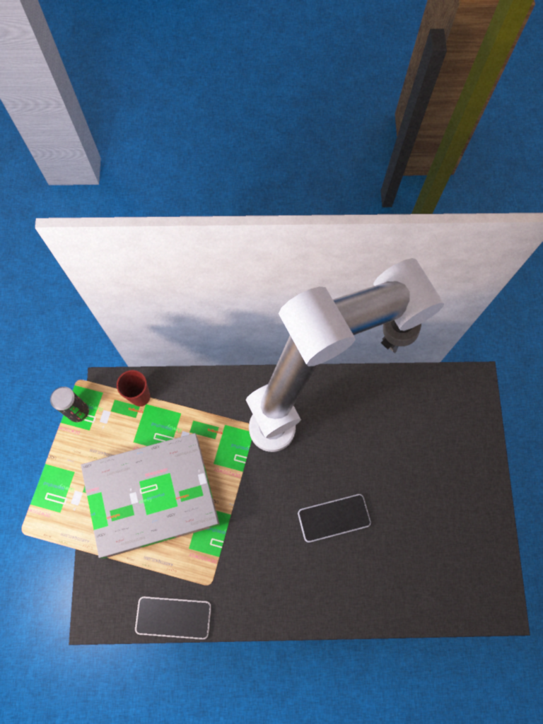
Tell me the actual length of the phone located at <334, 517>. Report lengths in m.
0.15 m
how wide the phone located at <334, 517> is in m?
0.07 m
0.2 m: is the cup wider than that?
no
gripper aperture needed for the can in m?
0.05 m
